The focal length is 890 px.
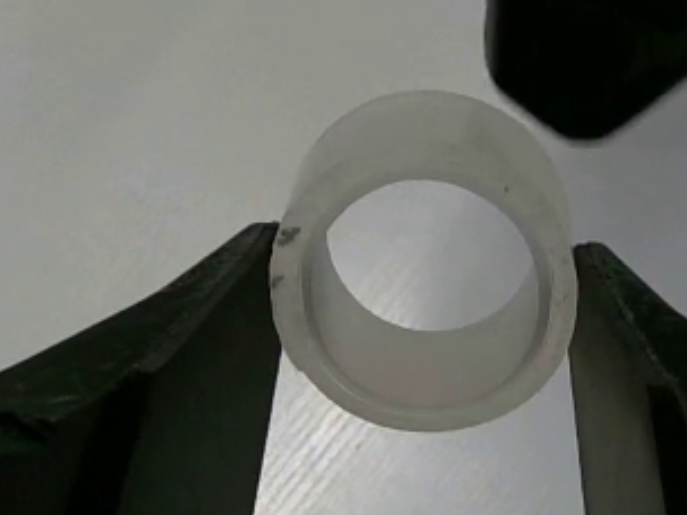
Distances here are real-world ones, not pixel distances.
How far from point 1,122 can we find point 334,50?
147mm

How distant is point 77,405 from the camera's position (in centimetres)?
8.2

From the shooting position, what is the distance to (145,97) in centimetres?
38.9

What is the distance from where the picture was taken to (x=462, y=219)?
366 mm

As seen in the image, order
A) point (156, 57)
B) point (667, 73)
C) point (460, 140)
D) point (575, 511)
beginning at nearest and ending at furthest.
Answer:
point (667, 73) → point (460, 140) → point (575, 511) → point (156, 57)

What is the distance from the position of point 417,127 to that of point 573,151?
24.6 cm

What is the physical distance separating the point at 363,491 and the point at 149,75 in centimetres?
19.6

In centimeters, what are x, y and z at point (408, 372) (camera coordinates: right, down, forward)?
(1.1, 1.9, 15.2)

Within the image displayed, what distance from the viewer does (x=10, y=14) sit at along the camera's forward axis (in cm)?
40.0

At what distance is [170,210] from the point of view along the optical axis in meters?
0.386

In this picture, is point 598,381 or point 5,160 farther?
point 5,160

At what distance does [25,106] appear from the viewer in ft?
1.303

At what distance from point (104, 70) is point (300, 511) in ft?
0.666

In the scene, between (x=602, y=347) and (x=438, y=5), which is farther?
(x=438, y=5)

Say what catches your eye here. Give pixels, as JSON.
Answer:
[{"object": "white tape ring", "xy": [426, 261]}]

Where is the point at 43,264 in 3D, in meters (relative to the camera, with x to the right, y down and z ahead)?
(-0.124, 0.002, 0.393)

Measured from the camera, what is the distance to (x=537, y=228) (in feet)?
0.419

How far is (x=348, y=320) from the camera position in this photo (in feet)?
0.507
